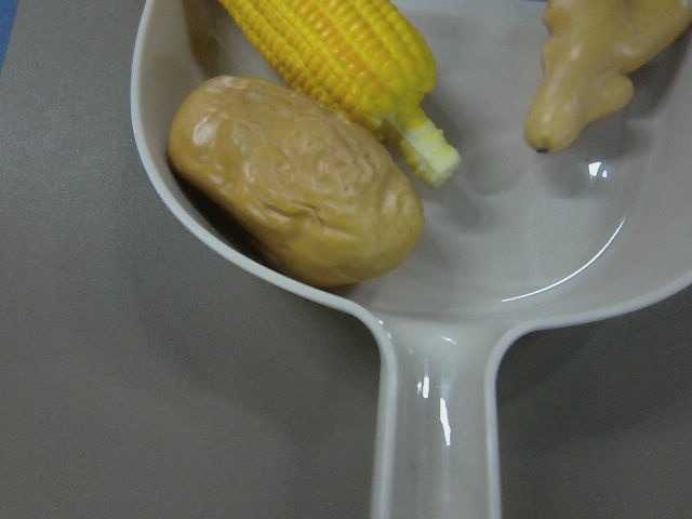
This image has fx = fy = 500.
I want to know how far pixel (177, 261) is from the camera. -> approximately 20.9 cm
Depth check: is pixel (114, 217) in front of pixel (383, 251) from the camera's point of view? True or false? -> false
What's the range from the camera to pixel (255, 370)? -> approximately 20.0 cm
I'd like to know which is nearer the camera: pixel (654, 165) or pixel (373, 176). -> pixel (373, 176)
How far into the scene is pixel (142, 129), counting from the camera? -> approximately 16.2 cm
